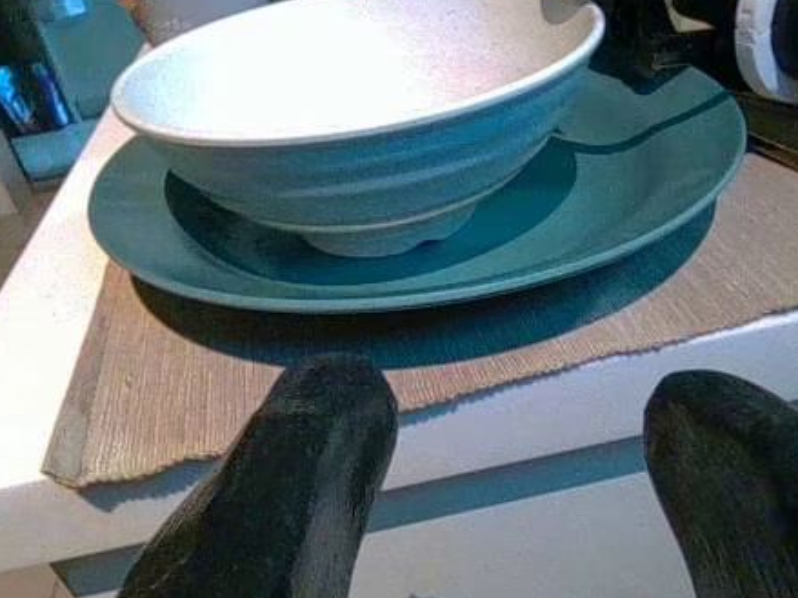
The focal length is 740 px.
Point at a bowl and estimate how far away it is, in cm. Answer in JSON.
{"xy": [369, 137], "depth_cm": 17.6}
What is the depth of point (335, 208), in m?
0.203
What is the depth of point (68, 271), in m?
0.278
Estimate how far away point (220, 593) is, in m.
0.059
